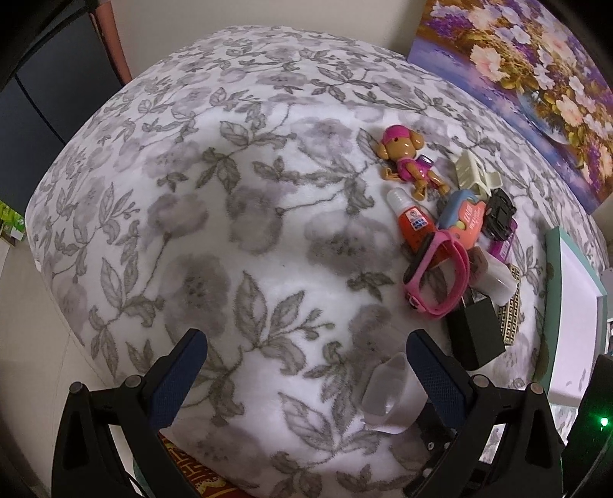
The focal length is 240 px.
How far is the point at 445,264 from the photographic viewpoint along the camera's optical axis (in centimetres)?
18.3

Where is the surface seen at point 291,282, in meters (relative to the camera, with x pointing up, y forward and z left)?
(-0.024, 0.173, 0.011)

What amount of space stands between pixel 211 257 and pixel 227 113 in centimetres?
18.2

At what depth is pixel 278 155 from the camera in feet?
0.71

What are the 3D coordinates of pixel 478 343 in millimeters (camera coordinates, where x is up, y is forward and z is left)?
(-69, 132, -130)

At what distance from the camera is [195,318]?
160 millimetres

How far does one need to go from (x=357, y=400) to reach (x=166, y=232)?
0.685ft

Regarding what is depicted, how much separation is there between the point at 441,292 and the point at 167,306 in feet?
0.74

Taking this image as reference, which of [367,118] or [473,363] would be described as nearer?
[473,363]

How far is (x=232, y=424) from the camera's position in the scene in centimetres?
13.1

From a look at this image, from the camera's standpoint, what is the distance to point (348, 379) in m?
0.15

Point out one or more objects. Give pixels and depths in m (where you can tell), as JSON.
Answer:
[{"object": "flower painting", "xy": [529, 76]}, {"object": "floral blanket", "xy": [230, 230], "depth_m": 0.186}]

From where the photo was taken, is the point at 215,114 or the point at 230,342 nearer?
the point at 230,342

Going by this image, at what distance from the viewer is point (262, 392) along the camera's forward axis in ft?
0.47

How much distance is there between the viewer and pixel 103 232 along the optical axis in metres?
0.18

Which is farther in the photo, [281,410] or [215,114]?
[215,114]

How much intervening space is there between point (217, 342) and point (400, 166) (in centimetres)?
21.6

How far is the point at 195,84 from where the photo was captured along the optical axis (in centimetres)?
27.5
